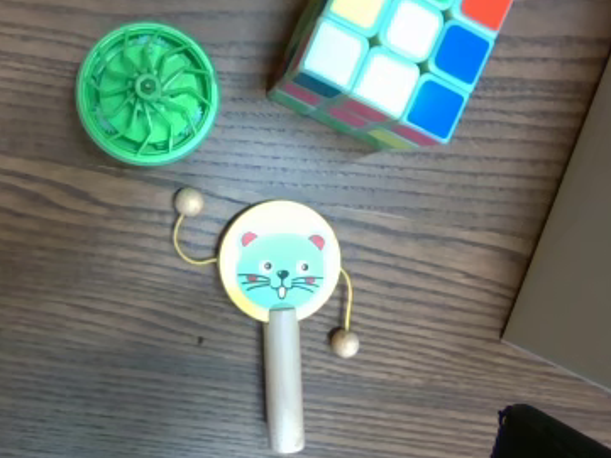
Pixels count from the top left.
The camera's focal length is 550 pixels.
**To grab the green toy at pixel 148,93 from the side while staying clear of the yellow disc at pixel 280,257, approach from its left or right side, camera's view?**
Left.

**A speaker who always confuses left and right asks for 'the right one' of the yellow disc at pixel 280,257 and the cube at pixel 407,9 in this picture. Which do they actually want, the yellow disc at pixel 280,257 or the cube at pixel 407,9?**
The yellow disc.

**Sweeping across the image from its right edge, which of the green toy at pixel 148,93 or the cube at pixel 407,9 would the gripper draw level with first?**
The cube.

